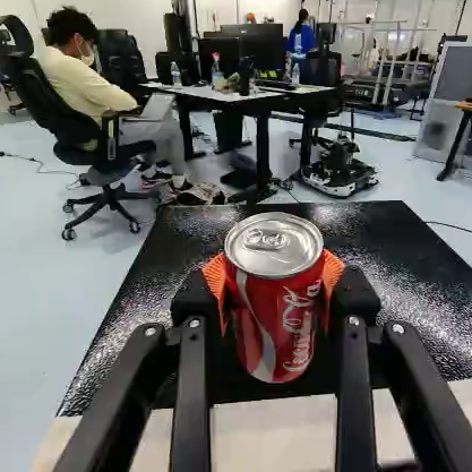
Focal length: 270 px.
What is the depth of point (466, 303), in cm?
31.8
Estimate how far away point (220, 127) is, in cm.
338.9
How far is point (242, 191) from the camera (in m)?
2.252
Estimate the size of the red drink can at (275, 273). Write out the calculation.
Real span ≈ 11.3 cm
Edge pixels: (275, 213), (275, 382)
Apparent span = 382 - 213 = 169 px
